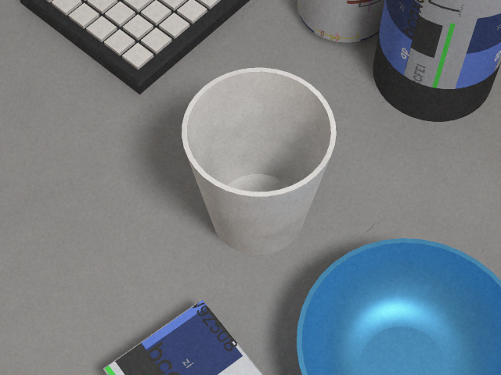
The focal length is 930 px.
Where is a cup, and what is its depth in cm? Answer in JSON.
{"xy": [258, 154], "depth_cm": 62.2}
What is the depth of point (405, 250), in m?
0.57
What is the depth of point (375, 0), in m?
0.66
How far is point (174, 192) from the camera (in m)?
0.64
